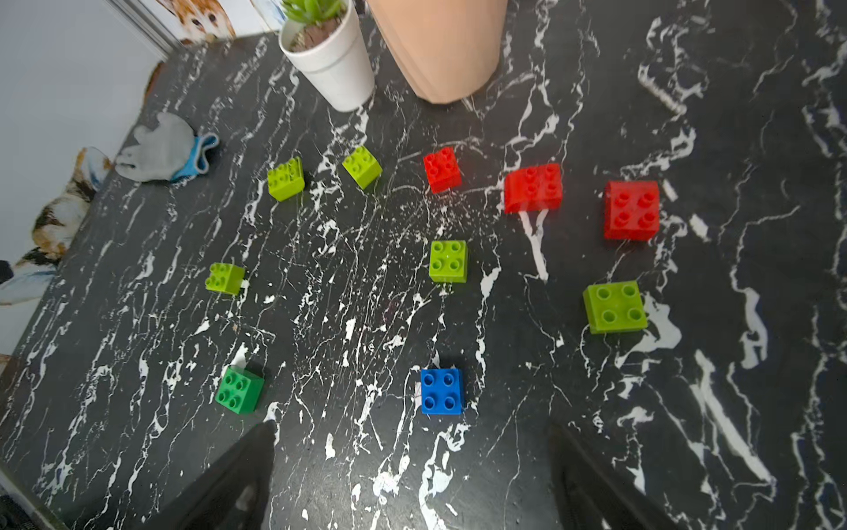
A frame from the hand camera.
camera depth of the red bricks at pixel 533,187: 0.26 metres.
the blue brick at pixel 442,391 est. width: 0.03 metres.
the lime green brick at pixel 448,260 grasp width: 0.03 metres.
